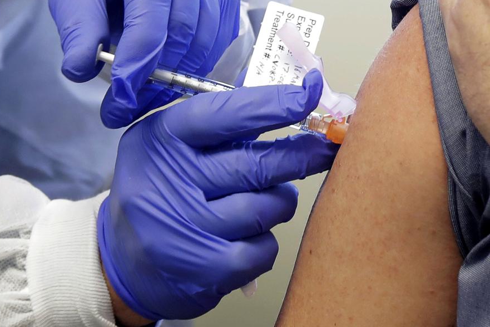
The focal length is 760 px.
Operator: Does the blue nitrile glove near (205, 196) surpass 19 cm in width?
Robot: no
Operator: To grasp the white label tag, what opening width is needed? Round it. Tell me briefly.
Robot: Something like 3 cm.
Operator: Need to know how long the syringe is before moving on. Round it. Tell me briefly.
Robot: Estimated 14 cm.
Operator: How far does the camera sit from the blue nitrile glove near (205, 196)? Round it. Tell me briefly.
Robot: It's roughly 38 cm from the lens.
